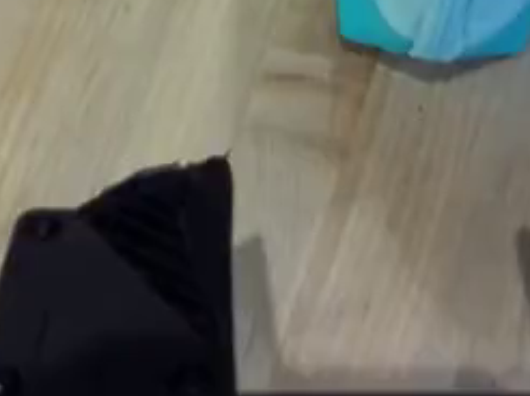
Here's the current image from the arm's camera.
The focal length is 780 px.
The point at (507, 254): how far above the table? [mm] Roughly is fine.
It's 0mm up.
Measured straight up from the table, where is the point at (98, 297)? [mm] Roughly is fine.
It's 204mm up.
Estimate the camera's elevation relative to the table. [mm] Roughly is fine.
It's 310mm up.
